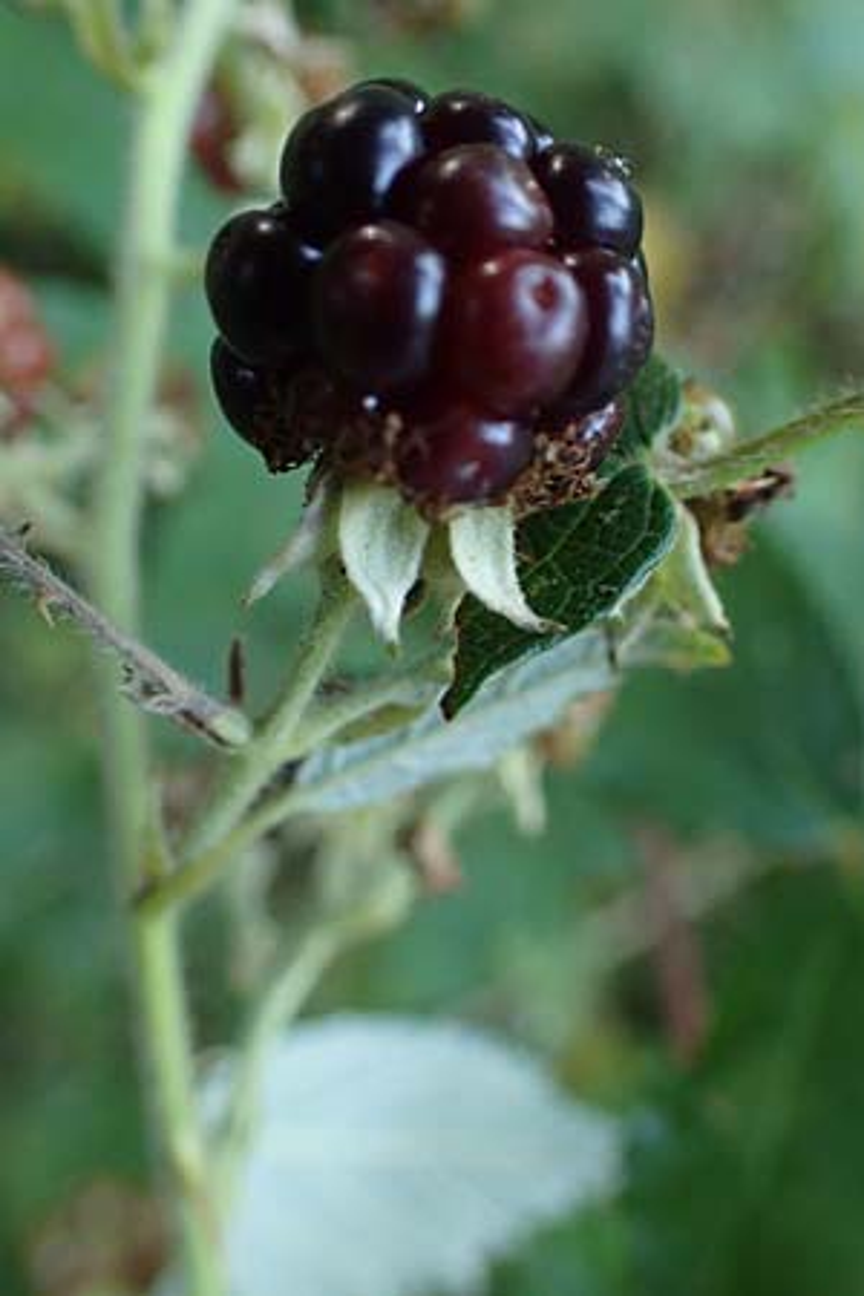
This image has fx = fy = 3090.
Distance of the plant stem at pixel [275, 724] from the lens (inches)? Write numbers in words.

five inches

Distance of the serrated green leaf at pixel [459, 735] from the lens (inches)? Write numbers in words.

five inches

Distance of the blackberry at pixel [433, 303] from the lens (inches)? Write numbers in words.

four inches

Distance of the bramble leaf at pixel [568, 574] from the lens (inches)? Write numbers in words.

four inches

